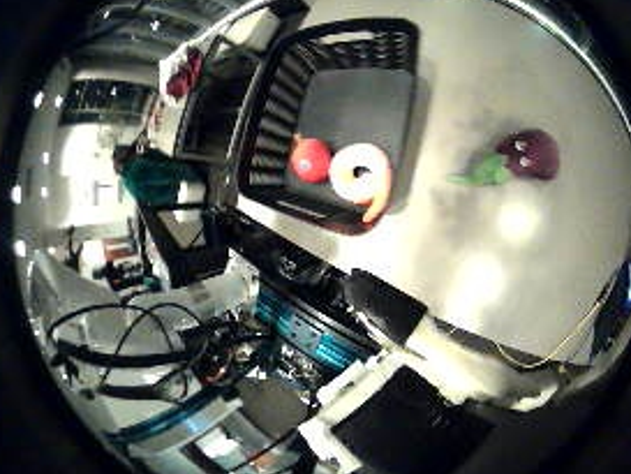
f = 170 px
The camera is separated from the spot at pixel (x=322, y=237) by 41 cm.
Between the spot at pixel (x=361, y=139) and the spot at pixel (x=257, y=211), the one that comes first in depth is the spot at pixel (x=361, y=139).
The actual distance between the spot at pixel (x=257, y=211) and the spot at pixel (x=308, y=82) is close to 39 cm.
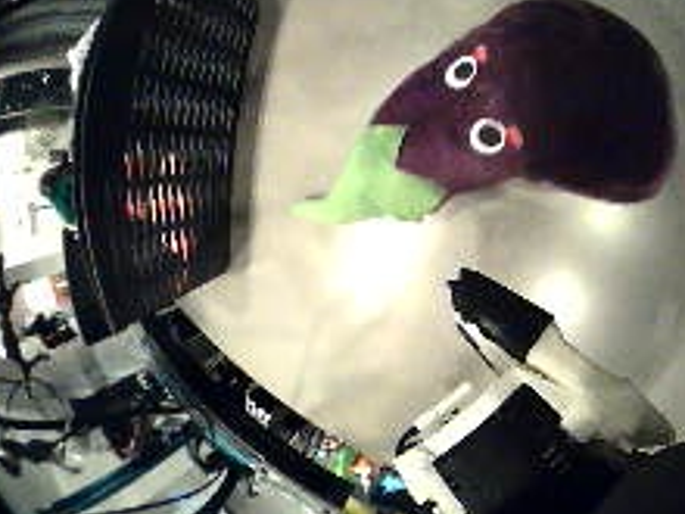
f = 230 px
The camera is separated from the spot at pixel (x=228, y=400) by 35 cm.
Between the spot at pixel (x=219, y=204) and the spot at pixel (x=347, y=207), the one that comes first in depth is the spot at pixel (x=347, y=207).
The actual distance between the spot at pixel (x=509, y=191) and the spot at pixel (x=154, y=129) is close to 24 cm.
